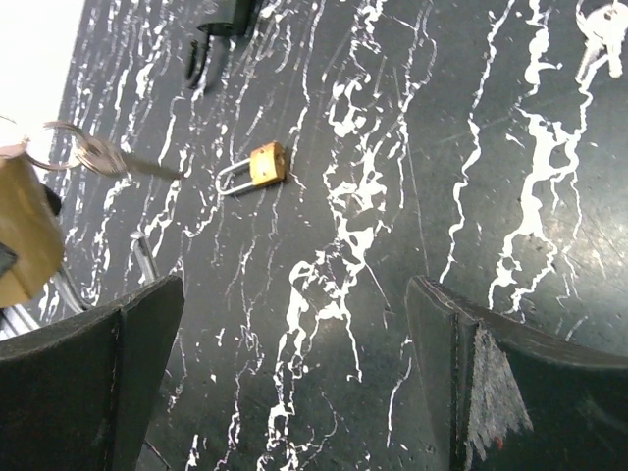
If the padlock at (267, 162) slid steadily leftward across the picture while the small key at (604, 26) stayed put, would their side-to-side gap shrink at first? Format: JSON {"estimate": "no"}
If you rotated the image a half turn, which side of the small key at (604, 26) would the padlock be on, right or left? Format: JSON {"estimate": "right"}
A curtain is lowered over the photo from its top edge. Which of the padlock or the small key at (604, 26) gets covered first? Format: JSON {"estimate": "the small key"}
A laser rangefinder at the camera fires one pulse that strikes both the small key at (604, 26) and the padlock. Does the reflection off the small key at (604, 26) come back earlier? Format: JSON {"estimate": "yes"}
